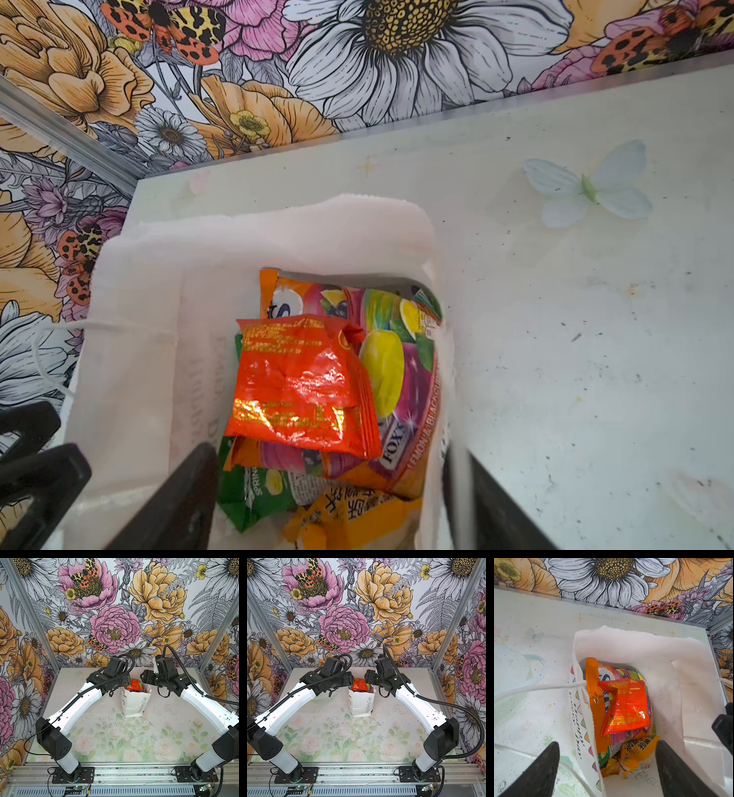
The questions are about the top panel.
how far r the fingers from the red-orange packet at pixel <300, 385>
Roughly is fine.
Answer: 4 inches
